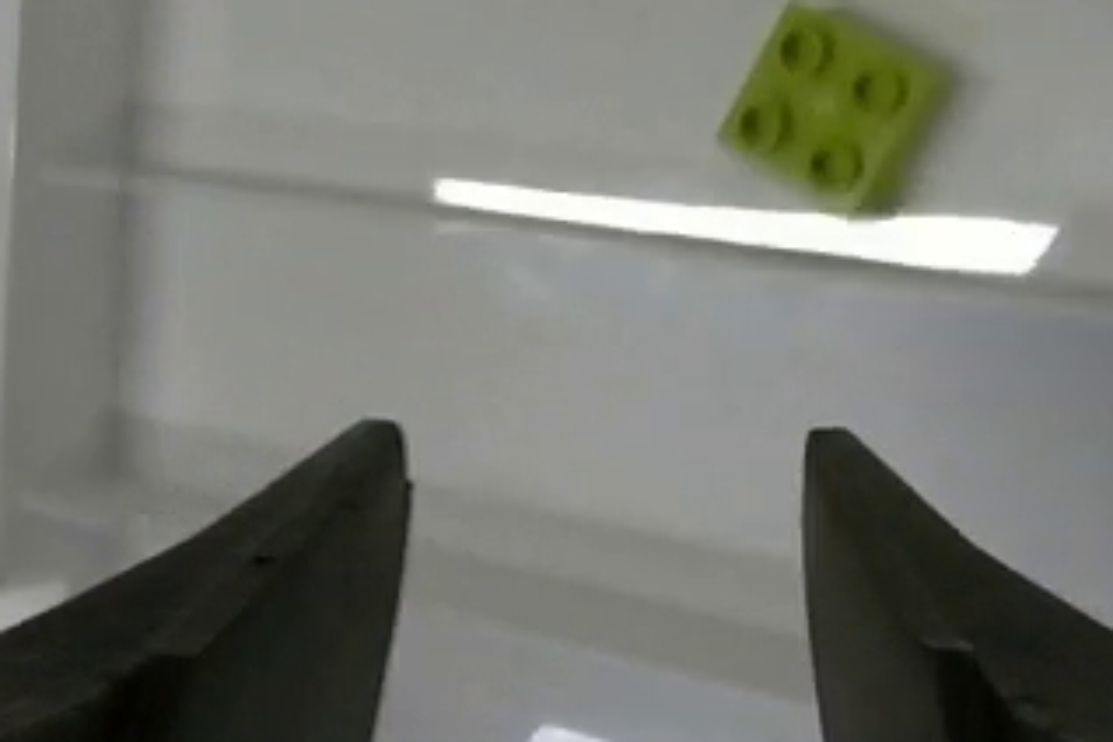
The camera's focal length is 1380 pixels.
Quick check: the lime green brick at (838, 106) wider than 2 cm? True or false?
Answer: true
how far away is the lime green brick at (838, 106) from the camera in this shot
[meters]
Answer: about 0.257 m
